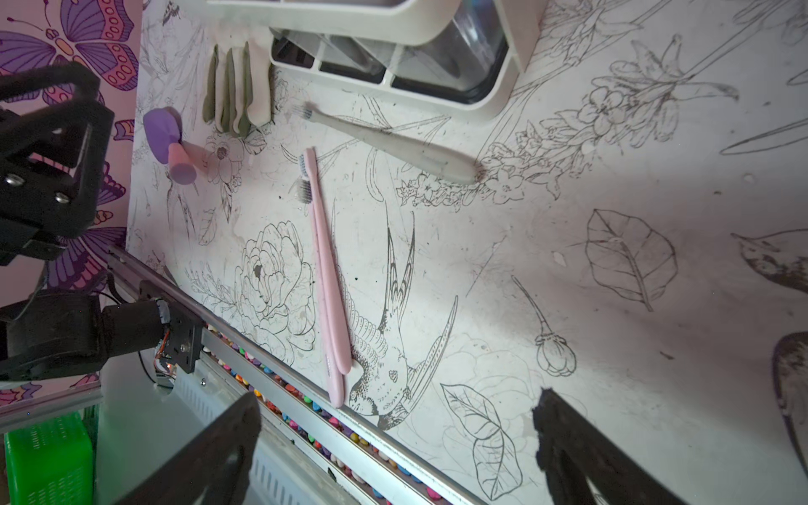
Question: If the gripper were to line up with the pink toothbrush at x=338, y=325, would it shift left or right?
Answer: Left, no doubt.

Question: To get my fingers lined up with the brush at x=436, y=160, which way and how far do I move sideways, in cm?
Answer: Probably 2.4 centimeters to the right.

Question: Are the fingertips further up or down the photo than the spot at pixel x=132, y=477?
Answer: In the photo, the fingertips appear further up.

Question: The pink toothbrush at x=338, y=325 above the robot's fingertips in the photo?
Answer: Yes.

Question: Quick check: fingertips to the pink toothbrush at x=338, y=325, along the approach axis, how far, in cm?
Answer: Estimated 11.6 centimeters.

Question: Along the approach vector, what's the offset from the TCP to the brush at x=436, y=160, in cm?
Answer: Still 12.6 centimeters.

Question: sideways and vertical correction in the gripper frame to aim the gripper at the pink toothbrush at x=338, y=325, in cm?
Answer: Move the gripper 4.9 centimeters to the left and 6.6 centimeters down.

